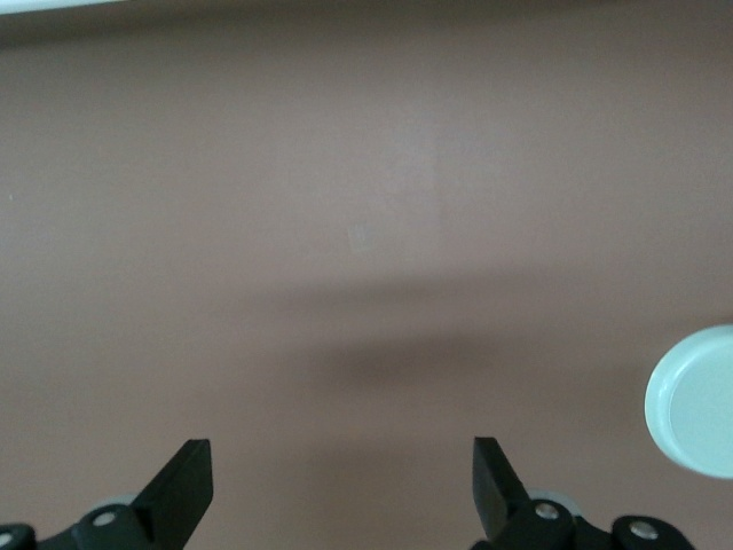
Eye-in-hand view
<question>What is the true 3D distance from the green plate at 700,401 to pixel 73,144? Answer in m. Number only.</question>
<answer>0.772</answer>
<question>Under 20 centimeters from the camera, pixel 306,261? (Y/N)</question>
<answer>N</answer>
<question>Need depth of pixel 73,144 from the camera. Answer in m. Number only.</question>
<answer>0.518</answer>
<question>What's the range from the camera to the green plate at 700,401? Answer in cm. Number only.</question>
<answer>48.5</answer>
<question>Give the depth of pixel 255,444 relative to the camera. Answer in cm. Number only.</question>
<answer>55.0</answer>
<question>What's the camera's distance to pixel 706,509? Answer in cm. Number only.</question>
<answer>52.4</answer>
